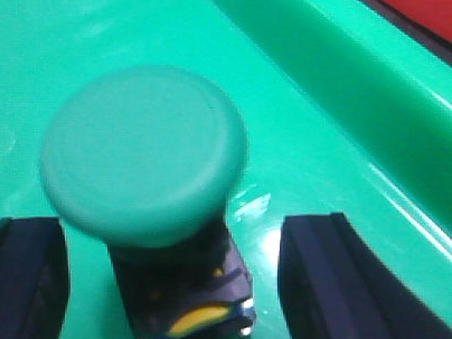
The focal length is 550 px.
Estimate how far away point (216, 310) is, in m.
0.116
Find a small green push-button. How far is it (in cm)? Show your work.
Pixel: (144, 150)
Endpoints: (55, 116), (228, 193)
Span in the image = sqrt((228 - 55)**2 + (193 - 116)**2) = 189 px
Actual span ~ 3.7 cm
Distance = focal length * actual span / span in the image = 550 * 3.7 / 189 = 10.8 cm
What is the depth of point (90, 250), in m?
0.173
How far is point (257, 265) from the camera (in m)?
0.163
